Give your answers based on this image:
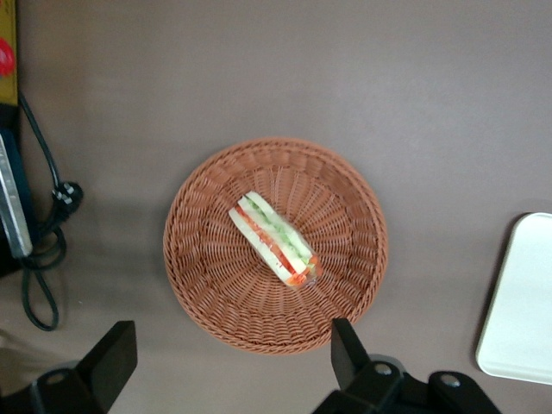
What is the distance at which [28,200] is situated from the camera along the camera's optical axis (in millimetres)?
462

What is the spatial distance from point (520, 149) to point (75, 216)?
2.132ft

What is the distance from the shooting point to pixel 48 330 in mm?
508

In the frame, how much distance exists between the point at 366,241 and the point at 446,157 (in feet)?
0.556

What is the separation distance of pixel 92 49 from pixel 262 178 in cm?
28.6

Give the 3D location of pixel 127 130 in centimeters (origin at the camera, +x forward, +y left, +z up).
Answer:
(46.5, 21.1, 11.3)

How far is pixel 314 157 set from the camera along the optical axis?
42.7 cm

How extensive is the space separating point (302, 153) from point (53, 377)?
36.5 centimetres

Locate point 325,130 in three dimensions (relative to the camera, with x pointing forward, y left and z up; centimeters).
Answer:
(46.8, -6.6, 11.3)

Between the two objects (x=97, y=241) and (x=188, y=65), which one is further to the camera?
(x=97, y=241)

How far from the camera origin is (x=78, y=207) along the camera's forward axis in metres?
0.481

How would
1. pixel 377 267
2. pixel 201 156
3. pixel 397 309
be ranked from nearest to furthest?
pixel 377 267
pixel 201 156
pixel 397 309

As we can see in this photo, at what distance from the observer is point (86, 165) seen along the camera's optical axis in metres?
0.472

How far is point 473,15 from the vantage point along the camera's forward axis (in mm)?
446

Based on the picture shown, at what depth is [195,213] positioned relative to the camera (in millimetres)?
456

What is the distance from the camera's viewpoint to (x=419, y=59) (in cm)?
45.4

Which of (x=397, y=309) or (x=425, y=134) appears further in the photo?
(x=397, y=309)

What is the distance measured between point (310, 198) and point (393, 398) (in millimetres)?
383

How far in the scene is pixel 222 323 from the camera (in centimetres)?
46.6

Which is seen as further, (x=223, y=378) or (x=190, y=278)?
(x=223, y=378)

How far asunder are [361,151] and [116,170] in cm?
35.0

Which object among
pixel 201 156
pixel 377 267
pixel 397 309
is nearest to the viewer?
pixel 377 267

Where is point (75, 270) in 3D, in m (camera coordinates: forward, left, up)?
(0.498, 0.304, -0.088)
